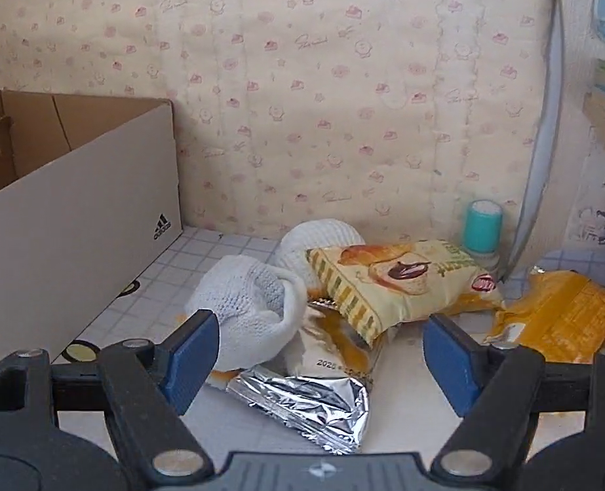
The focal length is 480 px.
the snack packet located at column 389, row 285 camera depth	26 centimetres
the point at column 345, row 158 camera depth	35 centimetres
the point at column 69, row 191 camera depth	27 centimetres
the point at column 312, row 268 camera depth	29 centimetres
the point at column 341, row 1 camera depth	29 centimetres
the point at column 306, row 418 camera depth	24 centimetres
